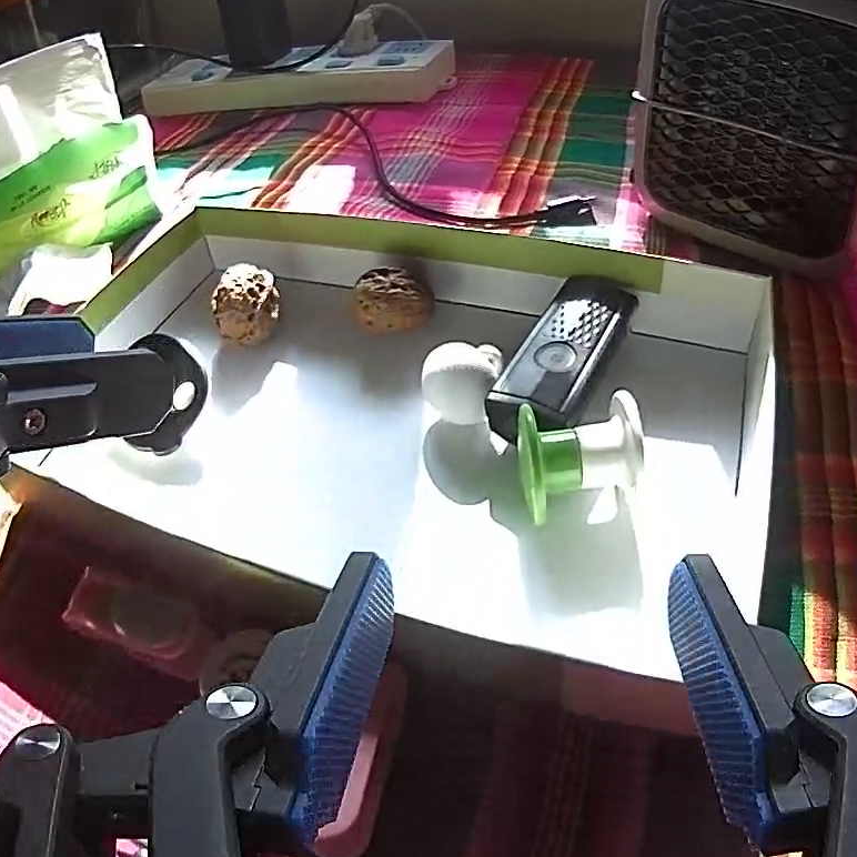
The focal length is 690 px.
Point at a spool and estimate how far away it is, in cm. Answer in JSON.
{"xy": [593, 456], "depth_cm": 18.0}
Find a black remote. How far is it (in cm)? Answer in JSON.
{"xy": [581, 331], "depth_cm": 21.7}
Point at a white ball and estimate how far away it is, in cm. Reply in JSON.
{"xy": [457, 371], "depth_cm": 20.7}
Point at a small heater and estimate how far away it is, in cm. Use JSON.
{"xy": [778, 100], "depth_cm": 22.9}
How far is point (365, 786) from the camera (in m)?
0.123
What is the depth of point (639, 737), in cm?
14.9
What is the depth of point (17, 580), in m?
0.177
